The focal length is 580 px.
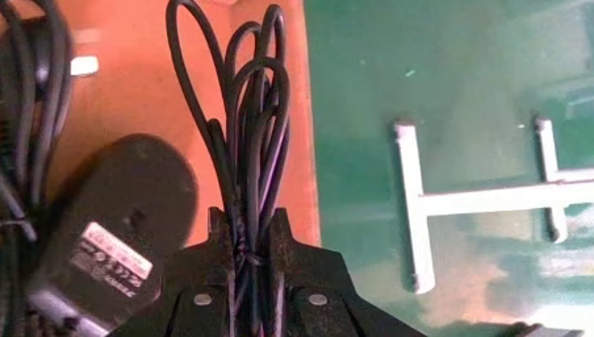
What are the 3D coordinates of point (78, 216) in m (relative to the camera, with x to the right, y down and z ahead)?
(-0.098, 0.021, 0.246)

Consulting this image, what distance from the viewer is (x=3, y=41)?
248 millimetres

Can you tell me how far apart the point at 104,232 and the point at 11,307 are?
5.3 centimetres

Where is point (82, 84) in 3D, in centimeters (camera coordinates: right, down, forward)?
(-11.0, -4.3, 28.5)

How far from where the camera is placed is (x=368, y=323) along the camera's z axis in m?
0.108

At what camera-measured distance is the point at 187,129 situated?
32.8cm

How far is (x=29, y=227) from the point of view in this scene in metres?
0.239

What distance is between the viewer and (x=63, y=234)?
0.240 m

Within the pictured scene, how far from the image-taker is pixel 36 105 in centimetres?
25.5

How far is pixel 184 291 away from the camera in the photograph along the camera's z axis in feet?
0.372

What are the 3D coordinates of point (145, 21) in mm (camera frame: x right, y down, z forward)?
(-85, -82, 319)

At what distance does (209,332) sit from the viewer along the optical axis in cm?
10.0

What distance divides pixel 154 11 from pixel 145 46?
23 millimetres

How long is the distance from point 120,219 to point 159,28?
12.2 cm

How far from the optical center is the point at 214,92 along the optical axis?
349 mm
